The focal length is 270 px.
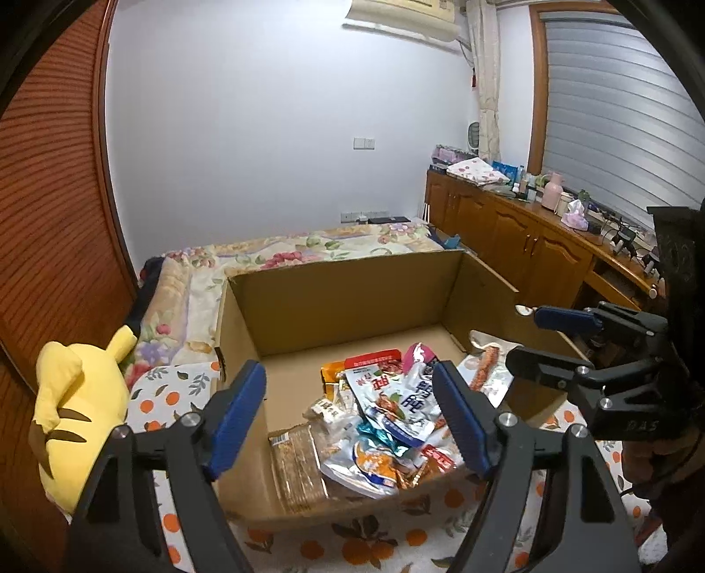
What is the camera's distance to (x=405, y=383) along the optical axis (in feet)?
0.907

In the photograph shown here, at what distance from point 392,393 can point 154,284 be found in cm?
92.1

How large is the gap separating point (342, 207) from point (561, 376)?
6.952ft

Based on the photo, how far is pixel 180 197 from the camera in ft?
5.244

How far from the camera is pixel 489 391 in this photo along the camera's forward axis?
0.249 meters

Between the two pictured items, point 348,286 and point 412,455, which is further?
point 348,286

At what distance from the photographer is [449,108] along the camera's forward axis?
5.920 feet

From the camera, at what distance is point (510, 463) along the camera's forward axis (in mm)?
52

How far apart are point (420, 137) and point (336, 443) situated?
2.279 m

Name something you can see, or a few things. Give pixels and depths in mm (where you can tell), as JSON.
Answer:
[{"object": "open cardboard box", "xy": [335, 300], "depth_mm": 327}, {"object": "yellow plush toy", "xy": [79, 397]}, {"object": "orange-print cloth", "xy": [366, 542]}, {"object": "wooden cabinet", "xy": [529, 238], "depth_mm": 1278}]

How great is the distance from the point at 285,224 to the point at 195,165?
84.3cm

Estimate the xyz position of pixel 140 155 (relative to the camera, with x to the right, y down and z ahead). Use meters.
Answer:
(-1.483, -0.968, 1.292)

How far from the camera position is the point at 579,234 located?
3.285 feet

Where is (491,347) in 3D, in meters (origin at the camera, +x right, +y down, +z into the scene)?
(0.161, 0.062, 0.276)

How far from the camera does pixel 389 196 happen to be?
2.154 metres

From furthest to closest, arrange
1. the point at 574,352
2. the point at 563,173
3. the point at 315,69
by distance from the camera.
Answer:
the point at 315,69
the point at 563,173
the point at 574,352

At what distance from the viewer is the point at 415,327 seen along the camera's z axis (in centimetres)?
39.6

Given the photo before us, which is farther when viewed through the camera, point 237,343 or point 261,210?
point 261,210
